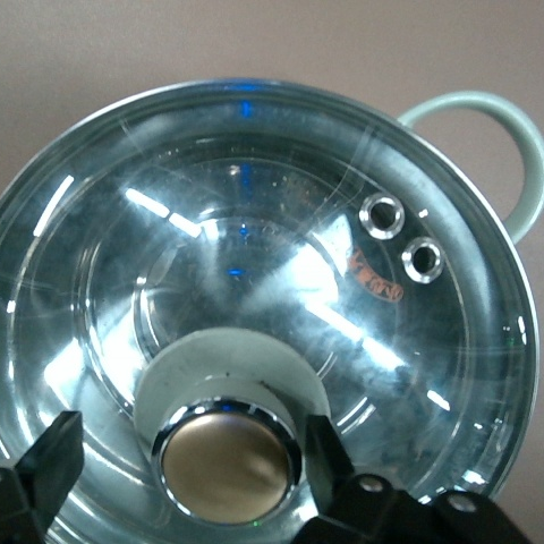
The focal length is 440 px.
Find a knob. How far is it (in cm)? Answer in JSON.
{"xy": [230, 459], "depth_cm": 12.4}
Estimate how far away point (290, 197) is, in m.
0.222
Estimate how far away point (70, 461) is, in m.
0.143
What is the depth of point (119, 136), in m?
0.169
